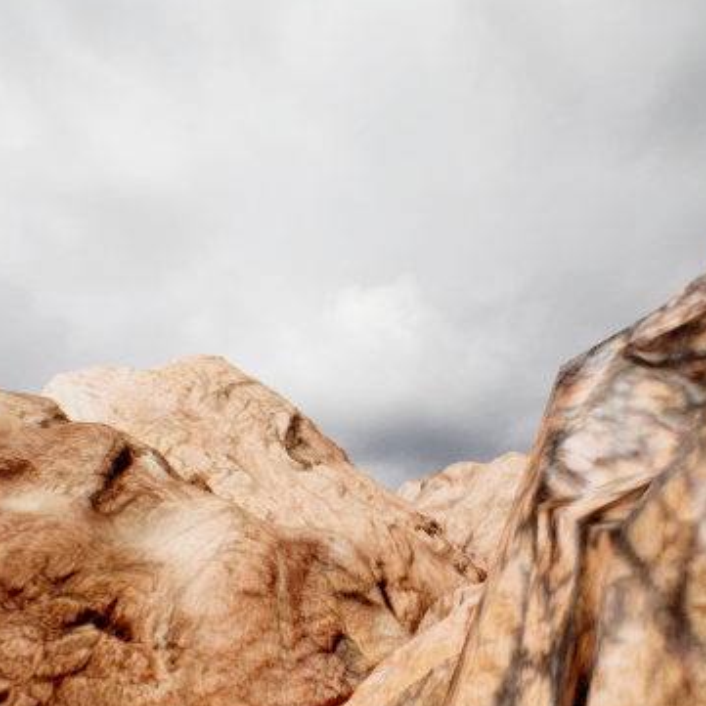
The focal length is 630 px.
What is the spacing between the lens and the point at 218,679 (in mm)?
15315

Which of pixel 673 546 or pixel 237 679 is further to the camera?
pixel 237 679

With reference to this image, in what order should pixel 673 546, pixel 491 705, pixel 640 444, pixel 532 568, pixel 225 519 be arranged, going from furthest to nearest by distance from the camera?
pixel 225 519
pixel 640 444
pixel 532 568
pixel 491 705
pixel 673 546

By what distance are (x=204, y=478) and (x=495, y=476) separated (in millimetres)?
48911

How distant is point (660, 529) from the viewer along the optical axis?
2.86 metres

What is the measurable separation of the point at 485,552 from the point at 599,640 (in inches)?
2165

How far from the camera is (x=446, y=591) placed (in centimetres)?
2341

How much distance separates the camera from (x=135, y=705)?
14753mm

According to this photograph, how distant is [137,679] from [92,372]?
1924 cm

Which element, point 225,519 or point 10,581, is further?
point 225,519

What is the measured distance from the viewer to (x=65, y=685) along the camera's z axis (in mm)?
14593

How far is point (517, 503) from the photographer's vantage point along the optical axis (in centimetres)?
599

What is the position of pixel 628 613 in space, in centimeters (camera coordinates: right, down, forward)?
(135, 128, 276)

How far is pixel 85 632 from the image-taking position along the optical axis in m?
15.2

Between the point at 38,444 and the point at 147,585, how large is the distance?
510 centimetres

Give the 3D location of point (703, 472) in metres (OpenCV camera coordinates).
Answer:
(1.72, 0.58, 2.80)

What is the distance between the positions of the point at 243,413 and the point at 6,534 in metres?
11.9

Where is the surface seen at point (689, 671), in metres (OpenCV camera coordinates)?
(1.42, 1.35, 2.31)

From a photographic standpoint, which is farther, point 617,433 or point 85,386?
point 85,386

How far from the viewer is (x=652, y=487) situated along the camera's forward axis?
10.2 ft

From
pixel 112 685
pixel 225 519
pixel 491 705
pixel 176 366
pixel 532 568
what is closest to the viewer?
pixel 491 705

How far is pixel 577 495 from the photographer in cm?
468

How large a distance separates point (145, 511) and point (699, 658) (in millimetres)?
17784
